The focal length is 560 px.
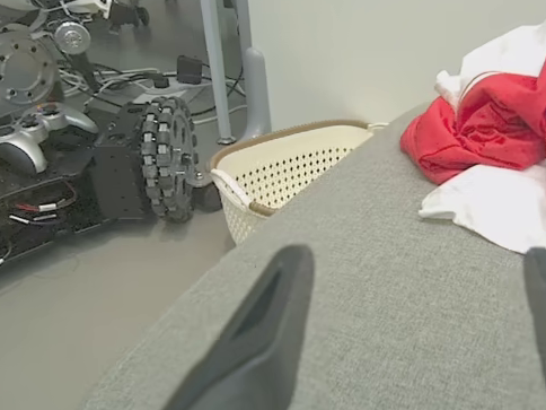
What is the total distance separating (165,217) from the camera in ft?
3.603

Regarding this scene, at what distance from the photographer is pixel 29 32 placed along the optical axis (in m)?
1.120

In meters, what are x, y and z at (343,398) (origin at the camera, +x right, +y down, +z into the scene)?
(0.029, 0.083, 0.235)

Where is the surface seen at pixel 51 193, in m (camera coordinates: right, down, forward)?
(-0.339, -0.016, 1.008)

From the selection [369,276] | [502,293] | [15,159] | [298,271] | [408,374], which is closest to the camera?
[298,271]

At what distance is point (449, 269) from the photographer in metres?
0.291

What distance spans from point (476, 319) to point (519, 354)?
29 mm

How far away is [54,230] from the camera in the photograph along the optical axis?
3.397 ft

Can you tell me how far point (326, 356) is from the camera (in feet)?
0.844

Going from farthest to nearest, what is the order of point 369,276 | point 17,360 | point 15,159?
point 15,159, point 17,360, point 369,276

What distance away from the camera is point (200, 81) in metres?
1.606

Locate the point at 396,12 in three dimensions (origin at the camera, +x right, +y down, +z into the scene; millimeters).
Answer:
(197, -313, 891)

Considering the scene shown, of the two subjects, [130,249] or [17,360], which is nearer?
[17,360]

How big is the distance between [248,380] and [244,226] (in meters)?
0.767

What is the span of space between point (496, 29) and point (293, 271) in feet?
2.670

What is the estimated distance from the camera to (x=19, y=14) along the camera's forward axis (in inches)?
40.28

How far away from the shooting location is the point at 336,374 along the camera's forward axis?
24.7cm

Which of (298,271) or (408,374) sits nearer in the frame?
(298,271)

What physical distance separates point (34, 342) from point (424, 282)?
74.8cm

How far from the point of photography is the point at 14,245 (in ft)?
3.279

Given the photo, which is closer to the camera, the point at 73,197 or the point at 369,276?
the point at 369,276

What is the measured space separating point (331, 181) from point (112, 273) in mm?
669

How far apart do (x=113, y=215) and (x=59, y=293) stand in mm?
160
